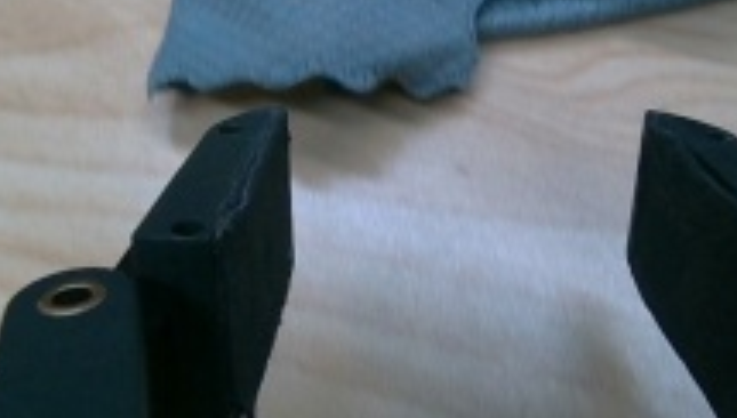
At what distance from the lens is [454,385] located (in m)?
0.118

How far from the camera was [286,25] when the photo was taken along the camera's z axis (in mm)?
131

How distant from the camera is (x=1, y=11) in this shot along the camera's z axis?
0.544 feet

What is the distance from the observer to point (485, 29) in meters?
0.144

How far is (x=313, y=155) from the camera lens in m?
0.140

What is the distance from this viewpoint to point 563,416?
0.114 meters

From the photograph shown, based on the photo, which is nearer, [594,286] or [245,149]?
[245,149]

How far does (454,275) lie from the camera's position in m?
0.126

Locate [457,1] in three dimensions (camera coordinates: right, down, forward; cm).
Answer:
(1.7, -3.9, 13.7)

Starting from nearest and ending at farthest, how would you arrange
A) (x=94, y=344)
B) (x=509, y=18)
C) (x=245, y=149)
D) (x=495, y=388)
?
(x=94, y=344) → (x=245, y=149) → (x=495, y=388) → (x=509, y=18)

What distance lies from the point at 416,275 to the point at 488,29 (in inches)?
2.05

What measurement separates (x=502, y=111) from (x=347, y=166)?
3.1 centimetres

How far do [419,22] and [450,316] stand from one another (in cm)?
5.2

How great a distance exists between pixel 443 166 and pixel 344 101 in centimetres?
2.4

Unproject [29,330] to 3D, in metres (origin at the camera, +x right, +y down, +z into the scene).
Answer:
(-0.028, 0.010, 0.064)

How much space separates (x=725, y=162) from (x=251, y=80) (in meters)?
0.080

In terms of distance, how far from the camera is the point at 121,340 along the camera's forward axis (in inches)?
2.45

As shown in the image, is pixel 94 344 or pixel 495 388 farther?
pixel 495 388

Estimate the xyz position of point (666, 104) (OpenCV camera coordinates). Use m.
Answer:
(0.056, -0.020, 0.137)

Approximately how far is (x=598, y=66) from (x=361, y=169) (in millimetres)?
51

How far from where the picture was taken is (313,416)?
0.118 m

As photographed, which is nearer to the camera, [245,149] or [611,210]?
[245,149]

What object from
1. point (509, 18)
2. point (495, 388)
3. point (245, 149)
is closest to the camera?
point (245, 149)
